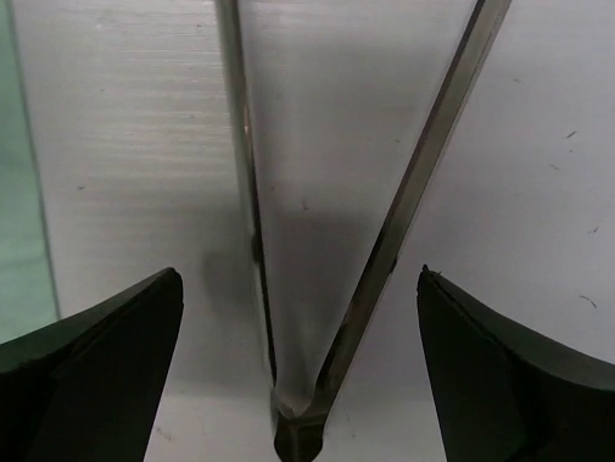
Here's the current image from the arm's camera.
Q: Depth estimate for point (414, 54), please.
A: 139 mm.
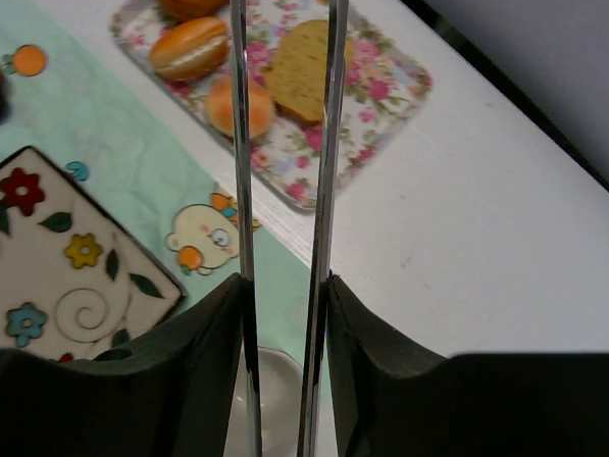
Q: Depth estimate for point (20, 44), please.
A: 408 mm.
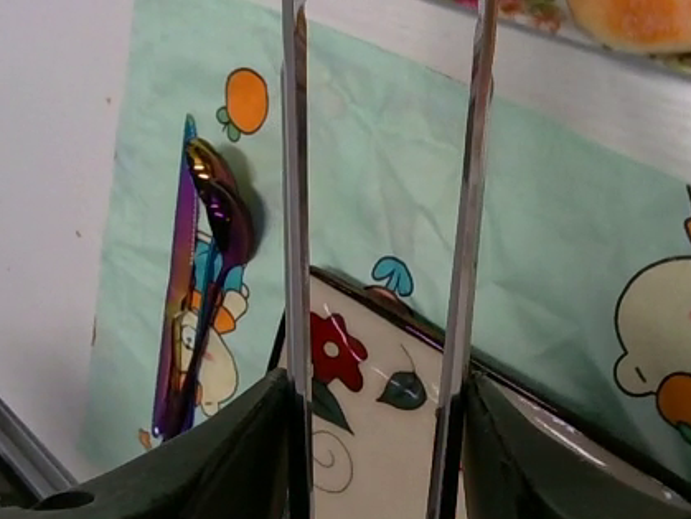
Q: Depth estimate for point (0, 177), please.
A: 553 mm.
